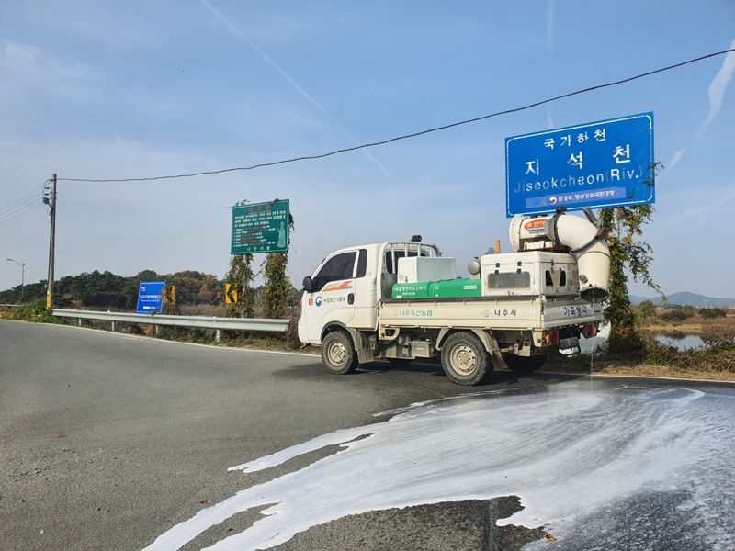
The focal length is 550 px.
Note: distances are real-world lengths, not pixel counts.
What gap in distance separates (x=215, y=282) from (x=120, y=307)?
42.2ft

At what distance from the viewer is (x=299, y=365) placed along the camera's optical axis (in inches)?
487

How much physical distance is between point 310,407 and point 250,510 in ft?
12.1

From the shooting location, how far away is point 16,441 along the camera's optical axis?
620 centimetres

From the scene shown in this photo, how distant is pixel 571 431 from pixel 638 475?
1415 mm

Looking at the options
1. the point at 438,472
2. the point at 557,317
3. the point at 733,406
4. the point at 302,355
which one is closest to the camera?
the point at 438,472

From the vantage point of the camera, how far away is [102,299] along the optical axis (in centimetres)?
5569

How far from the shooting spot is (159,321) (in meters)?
21.9

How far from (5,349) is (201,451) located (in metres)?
14.4

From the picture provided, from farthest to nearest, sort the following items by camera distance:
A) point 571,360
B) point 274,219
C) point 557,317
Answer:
point 274,219, point 571,360, point 557,317

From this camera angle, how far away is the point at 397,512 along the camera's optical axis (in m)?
3.86

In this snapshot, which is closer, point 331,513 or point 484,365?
point 331,513

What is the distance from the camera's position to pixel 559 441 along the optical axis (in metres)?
5.51

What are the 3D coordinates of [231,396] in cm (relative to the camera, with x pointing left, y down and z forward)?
(214, 190, 860)

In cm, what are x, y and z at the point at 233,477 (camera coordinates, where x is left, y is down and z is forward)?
(116, 176, 473)

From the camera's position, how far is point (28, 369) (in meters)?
12.0

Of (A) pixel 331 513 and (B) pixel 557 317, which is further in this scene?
(B) pixel 557 317

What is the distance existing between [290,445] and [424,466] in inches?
61.3

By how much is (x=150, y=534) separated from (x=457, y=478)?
7.73 feet

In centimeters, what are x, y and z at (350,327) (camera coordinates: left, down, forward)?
(33, 101, 1062)

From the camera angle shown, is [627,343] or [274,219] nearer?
[627,343]

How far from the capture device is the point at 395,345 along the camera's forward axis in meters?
10.3

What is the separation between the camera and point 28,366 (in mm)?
12508
